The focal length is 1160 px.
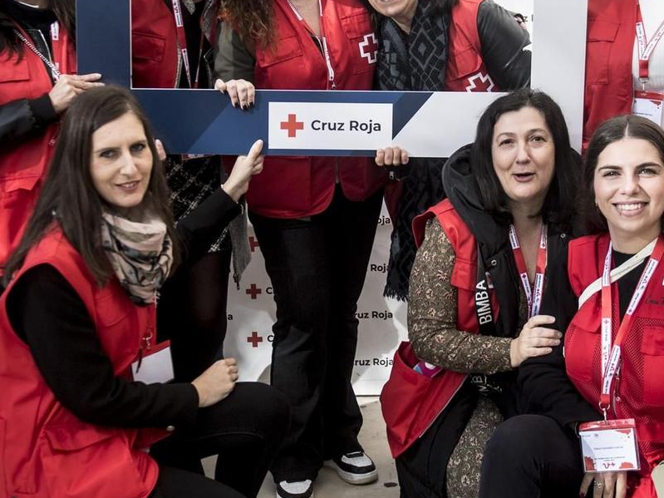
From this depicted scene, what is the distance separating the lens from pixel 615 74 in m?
3.45

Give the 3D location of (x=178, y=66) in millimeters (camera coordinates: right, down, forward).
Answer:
(-440, -524, 3286)

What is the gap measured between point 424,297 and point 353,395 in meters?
1.06

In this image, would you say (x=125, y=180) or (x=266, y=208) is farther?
(x=266, y=208)

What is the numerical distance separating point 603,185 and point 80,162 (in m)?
1.19

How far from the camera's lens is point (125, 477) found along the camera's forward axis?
8.46ft

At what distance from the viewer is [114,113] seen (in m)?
2.64

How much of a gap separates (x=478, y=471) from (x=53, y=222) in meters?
1.18

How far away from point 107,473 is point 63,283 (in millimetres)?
427

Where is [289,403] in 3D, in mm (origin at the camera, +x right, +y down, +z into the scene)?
(-111, 403, 3071)

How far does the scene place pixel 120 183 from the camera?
8.71 feet

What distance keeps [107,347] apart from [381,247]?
1.91m

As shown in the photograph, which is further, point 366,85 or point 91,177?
point 366,85

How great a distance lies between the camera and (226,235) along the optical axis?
3452mm

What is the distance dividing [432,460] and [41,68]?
1.49 m

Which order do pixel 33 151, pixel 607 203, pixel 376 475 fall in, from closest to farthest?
pixel 607 203 → pixel 33 151 → pixel 376 475

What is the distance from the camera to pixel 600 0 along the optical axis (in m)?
3.46

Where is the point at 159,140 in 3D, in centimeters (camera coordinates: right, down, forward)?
(-47, -30, 317)

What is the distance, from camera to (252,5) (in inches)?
125

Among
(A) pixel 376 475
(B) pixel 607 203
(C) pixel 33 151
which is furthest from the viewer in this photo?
(A) pixel 376 475

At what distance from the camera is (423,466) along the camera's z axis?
297 cm

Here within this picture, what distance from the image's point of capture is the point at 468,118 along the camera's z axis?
320 centimetres
